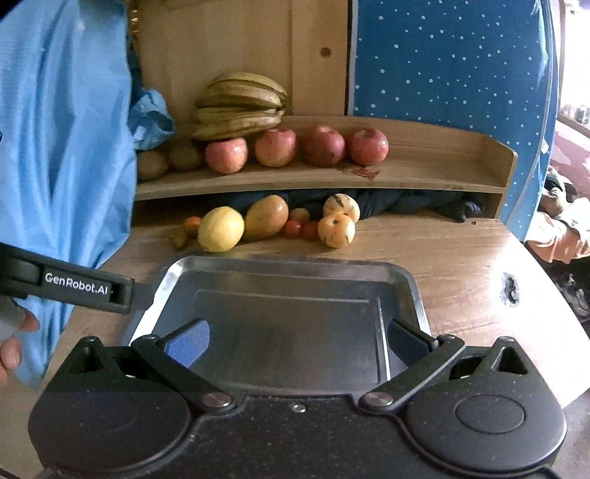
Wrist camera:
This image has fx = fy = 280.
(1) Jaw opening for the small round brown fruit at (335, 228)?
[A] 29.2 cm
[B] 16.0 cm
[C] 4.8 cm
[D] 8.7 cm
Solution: [C] 4.8 cm
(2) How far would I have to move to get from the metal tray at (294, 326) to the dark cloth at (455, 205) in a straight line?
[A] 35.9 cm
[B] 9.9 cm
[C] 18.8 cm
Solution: [A] 35.9 cm
